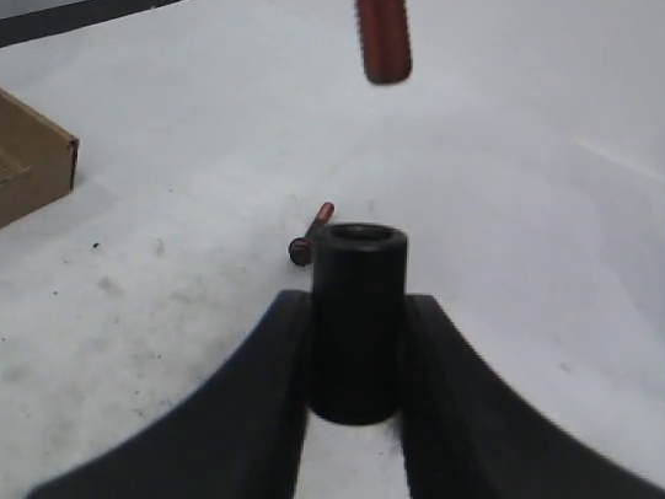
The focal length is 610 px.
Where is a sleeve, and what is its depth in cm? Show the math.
Pixel: (358, 278)
Edge pixels: (353, 425), (360, 223)
Size in pixels = sqrt((360 - 353)^2 + (425 - 223)^2) = 202 px
Physical size: about 3.8 cm
Distance from the camera = focal length * physical size / size in pixels = 610 * 3.8 / 202 = 11.5 cm
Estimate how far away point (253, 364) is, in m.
0.088
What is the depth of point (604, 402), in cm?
37.6
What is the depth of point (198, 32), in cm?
66.3
